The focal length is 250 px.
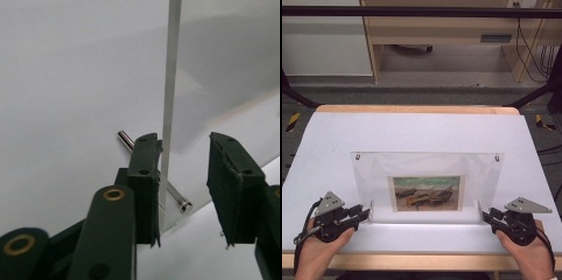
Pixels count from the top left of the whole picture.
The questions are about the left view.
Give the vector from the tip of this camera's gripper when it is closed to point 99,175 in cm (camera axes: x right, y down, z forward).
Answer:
(-4.2, 1.5, 4.4)

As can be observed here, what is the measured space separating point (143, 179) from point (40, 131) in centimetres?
11.6

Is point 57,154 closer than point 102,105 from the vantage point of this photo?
Yes

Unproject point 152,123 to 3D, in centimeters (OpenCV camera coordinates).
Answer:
(0.9, -1.2, 18.5)

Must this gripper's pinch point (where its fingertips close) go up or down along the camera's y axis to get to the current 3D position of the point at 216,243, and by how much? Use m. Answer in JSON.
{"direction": "down", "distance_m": 0.051}

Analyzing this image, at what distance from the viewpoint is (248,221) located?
0.248 ft

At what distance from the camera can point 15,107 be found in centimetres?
17.7

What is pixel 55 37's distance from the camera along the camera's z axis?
0.228 meters

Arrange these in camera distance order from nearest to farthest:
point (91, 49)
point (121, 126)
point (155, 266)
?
point (155, 266) → point (121, 126) → point (91, 49)

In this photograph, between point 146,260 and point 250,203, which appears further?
point 146,260

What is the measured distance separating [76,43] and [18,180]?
13.4 cm

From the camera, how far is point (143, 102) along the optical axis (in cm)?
19.6

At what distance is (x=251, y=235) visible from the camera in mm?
77

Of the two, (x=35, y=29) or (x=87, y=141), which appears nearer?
(x=87, y=141)

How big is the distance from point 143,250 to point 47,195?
61mm

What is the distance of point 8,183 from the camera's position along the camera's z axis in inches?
5.74

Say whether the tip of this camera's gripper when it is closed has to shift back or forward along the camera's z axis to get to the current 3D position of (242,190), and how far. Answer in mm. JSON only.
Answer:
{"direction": "back", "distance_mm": 38}

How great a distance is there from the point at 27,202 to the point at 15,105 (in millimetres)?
73

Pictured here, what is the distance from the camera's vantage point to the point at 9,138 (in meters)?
0.163

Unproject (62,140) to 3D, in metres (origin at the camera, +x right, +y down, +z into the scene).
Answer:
(-0.050, 0.000, 0.167)

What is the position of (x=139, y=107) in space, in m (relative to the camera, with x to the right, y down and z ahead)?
(0.000, -0.024, 0.192)

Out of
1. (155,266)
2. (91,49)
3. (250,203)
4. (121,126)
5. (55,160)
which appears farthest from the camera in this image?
(91,49)

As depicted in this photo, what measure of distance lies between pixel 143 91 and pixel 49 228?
11.9 cm

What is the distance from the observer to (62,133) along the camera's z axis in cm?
17.0

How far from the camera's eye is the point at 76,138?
0.169 meters

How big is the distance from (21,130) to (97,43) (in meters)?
0.109

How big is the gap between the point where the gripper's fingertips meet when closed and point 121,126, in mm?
76
